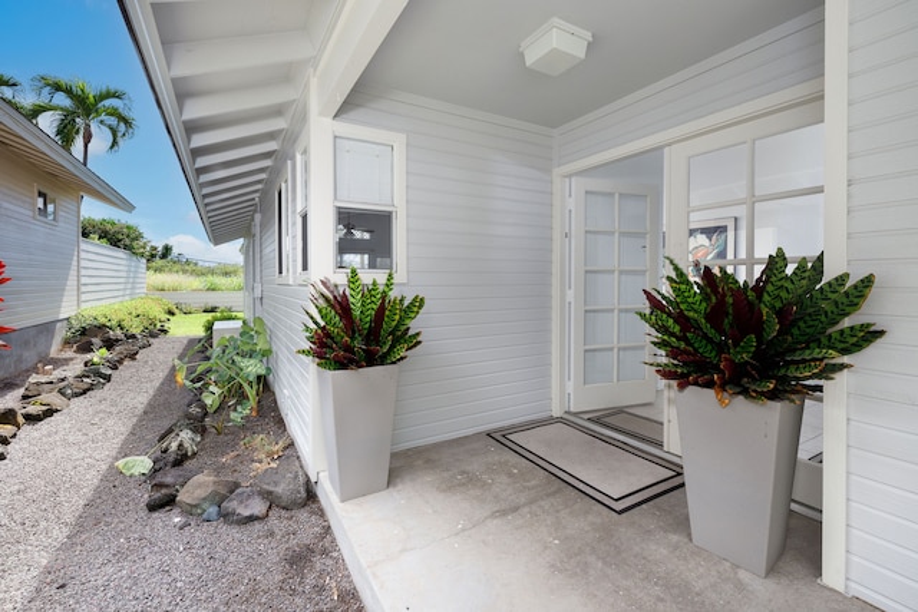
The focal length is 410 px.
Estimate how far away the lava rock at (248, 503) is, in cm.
260.5
